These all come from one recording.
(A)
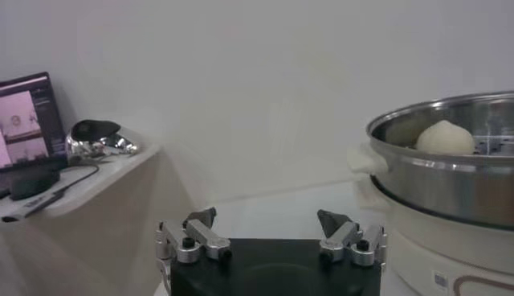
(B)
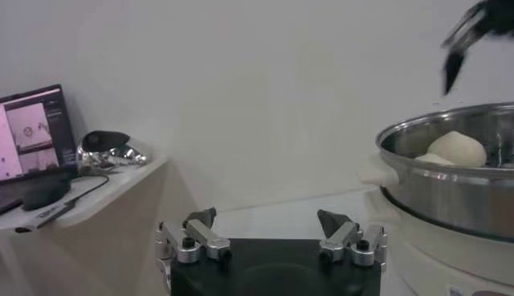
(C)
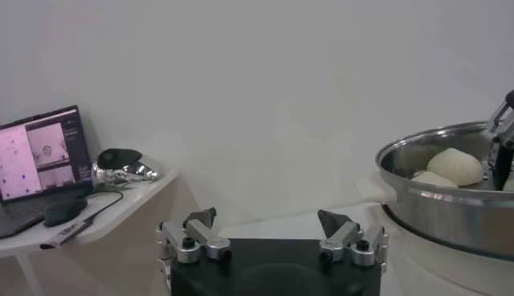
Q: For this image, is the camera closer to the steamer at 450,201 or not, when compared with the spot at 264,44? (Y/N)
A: Y
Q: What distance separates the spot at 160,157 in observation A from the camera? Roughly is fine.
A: approximately 75 cm
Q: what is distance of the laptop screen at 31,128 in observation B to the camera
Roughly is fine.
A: approximately 72 cm
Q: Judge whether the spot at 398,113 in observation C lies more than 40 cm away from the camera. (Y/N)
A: Y
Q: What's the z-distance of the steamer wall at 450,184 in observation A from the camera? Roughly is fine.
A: approximately 26 cm
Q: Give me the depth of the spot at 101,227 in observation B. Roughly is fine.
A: approximately 83 cm
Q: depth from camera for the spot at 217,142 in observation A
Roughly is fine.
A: approximately 73 cm
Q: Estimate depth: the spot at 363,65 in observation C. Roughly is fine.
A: approximately 67 cm
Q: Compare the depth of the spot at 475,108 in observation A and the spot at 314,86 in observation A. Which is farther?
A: the spot at 314,86 in observation A
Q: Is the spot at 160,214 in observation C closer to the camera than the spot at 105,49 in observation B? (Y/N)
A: N
